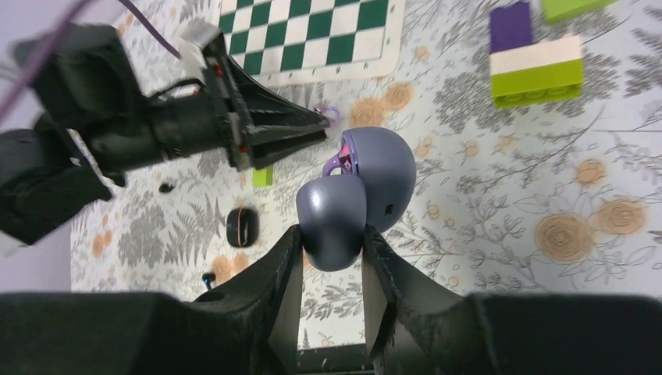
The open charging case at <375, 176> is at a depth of 129 mm.
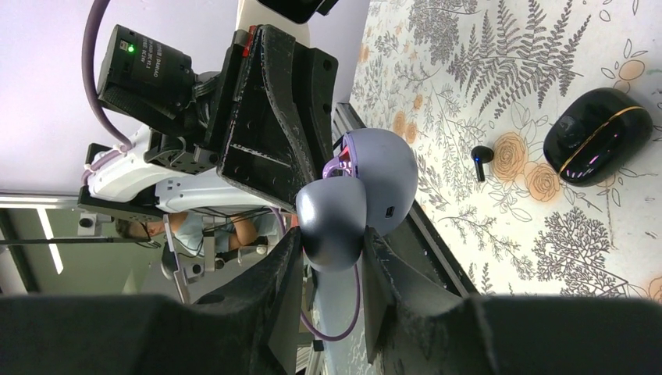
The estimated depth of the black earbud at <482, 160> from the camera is 285 mm.
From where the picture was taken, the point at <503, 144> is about 277 mm away.
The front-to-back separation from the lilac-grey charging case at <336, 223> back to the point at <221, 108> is 100 mm.
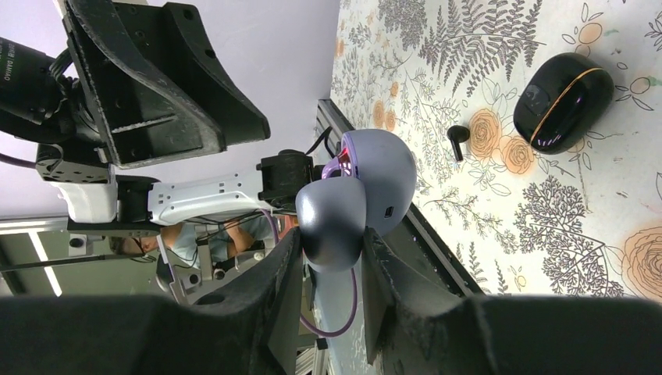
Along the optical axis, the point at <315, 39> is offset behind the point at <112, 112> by 530 mm.
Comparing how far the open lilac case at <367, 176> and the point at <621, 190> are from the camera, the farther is the point at <621, 190>.
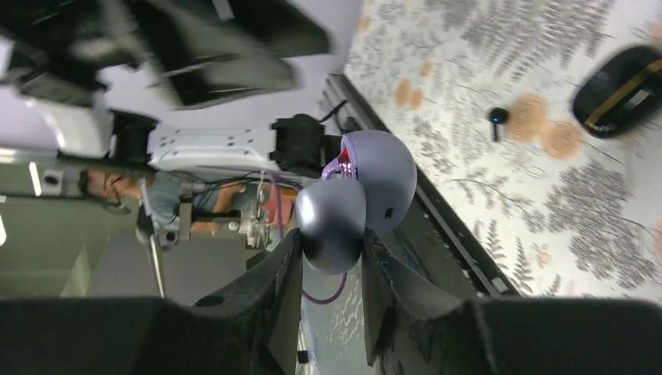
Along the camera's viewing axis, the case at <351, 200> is 119 mm out.
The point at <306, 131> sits 506 mm from the camera.
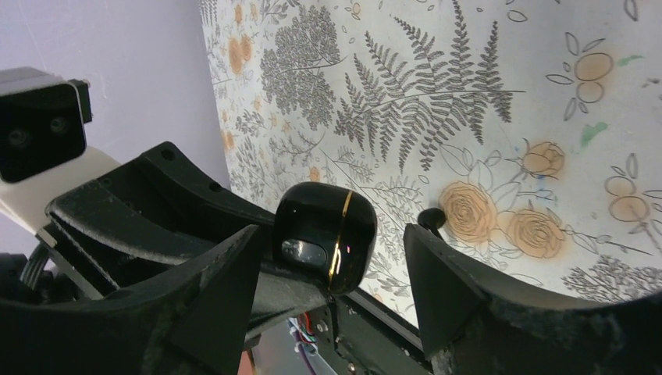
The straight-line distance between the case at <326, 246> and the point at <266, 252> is 34 mm.
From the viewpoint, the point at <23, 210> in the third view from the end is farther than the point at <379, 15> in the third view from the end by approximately 309 mm.
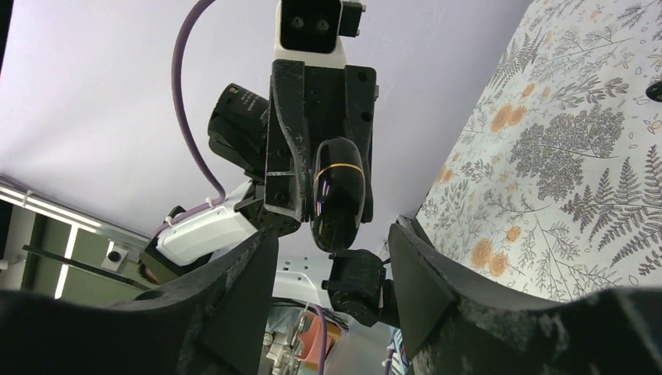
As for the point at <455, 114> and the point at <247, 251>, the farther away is the point at <455, 114>.
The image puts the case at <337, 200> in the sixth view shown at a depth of 141 mm.
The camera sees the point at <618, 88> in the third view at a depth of 174 mm.
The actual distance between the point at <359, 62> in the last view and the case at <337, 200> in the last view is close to 616 mm.
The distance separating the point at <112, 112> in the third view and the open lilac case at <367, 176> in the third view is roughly 168 mm.
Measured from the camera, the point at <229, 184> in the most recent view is 758 mm away.
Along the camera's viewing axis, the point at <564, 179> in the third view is 205 mm out.
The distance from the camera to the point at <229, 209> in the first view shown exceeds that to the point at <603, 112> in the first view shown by 212 mm.
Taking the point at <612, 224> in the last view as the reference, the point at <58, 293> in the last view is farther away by 2355 mm.
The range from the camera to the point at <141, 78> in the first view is 647 mm.
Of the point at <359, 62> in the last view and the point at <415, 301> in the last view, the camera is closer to the point at <415, 301> in the last view.
